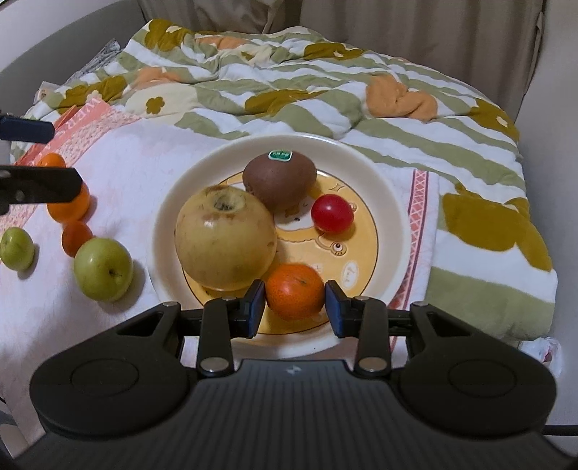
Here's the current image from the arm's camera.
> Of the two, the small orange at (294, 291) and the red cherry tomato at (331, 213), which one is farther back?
red cherry tomato
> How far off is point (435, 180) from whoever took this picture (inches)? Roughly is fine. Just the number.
10
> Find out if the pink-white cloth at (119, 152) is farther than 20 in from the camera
no
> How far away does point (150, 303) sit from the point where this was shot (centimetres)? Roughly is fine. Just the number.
19
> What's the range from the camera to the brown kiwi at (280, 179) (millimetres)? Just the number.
207
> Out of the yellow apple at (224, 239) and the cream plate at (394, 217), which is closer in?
yellow apple
